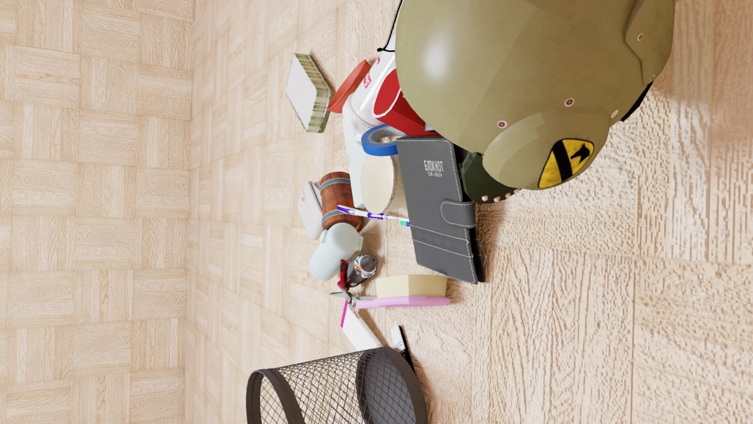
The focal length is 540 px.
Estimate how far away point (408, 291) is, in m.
0.860
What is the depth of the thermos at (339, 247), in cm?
107.1
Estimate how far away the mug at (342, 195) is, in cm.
109.9
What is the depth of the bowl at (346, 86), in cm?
104.9
